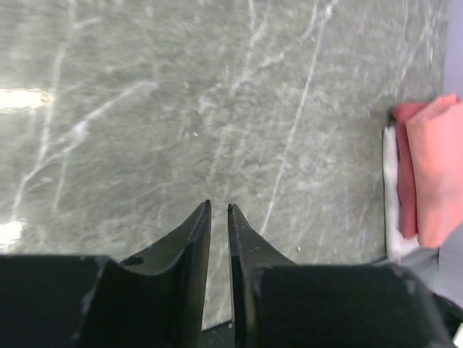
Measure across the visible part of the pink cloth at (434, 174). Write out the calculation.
Real size ≈ 27.0 cm
Endpoints: (434, 101), (434, 247)
Size in pixels = 247 - 101 = 146 px
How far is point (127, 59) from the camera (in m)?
0.286
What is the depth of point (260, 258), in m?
0.080
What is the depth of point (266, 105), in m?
0.380
